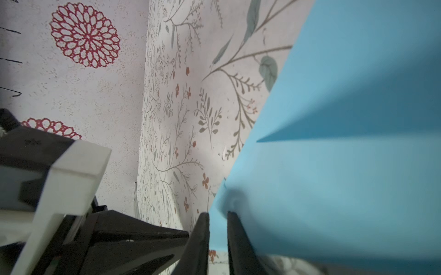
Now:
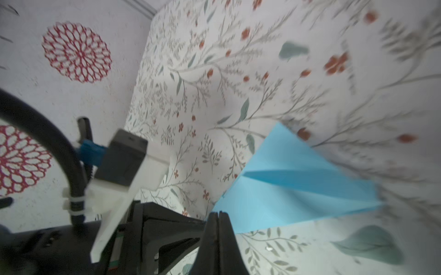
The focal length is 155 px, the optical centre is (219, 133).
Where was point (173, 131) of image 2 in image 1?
[172, 98]
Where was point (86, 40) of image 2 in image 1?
[90, 20]
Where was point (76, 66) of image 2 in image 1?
[87, 51]
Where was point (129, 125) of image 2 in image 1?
[144, 105]
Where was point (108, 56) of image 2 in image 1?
[115, 34]
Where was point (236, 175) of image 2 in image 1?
[243, 145]
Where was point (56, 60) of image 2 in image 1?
[67, 48]
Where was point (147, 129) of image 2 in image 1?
[154, 105]
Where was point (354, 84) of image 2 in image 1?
out of view
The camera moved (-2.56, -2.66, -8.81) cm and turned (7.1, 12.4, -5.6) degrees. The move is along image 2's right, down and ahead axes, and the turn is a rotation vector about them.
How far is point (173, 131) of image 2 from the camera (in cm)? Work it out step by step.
Same point in image 1: (172, 98)
Lens distortion: small
Corrected for the turn = (172, 98) rotated by (-7.1, -12.4, 5.6) degrees = (137, 109)
Disparity in x = 137 - 173 = -36 px
Pixels from centre = 137 - 219 = -82 px
Depth = (focal length * move right - pixels from centre * move ahead) / disparity = (155 * (-2.56) - (-82) * (-8.81)) / (-36) = (-396.8 - 722.42) / (-36) = -1119.22 / (-36) = 31.1 cm
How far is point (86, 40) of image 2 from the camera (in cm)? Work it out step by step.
Same point in image 1: (90, 20)
Lens distortion: small, but non-square pixels can throw off triangulation
Depth by eye ≈ 51.6 cm
